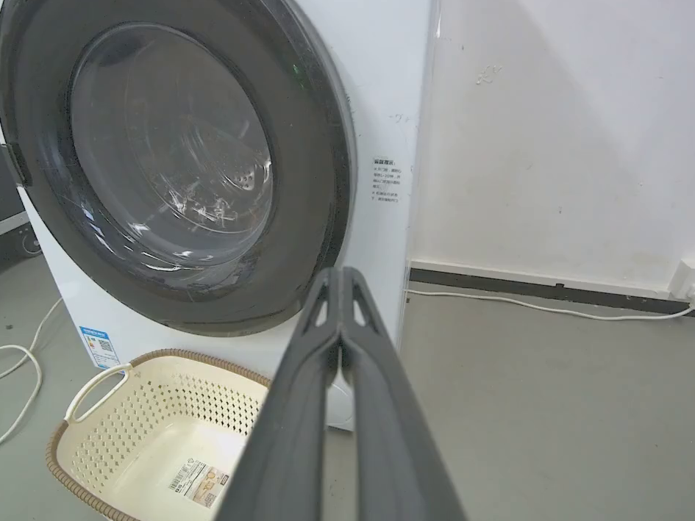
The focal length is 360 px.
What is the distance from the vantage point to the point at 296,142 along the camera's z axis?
35.8 centimetres

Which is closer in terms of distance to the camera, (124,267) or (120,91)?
(120,91)

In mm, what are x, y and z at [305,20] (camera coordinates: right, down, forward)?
(-38, -216, 318)

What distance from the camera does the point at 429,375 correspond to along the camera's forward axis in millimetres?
763

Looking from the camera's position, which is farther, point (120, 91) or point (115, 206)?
point (115, 206)

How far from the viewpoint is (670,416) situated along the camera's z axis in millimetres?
675

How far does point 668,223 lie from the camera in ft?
2.736

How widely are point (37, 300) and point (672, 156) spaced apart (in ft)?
5.341

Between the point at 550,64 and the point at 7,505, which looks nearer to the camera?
the point at 7,505

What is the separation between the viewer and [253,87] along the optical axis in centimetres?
35.0

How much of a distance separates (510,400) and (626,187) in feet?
1.792

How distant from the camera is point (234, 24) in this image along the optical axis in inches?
12.52

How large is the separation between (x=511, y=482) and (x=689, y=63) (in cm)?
85.1

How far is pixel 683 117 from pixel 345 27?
803 mm

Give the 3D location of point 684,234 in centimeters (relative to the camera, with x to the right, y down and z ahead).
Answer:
(78.4, -6.0, 83.9)

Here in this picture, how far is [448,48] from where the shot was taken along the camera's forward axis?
0.770 m

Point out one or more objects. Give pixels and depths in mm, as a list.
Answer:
- white washing machine [389,85]: 343 mm
- cream perforated basket [107,407]: 535 mm

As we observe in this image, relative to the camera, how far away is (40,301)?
0.963 meters
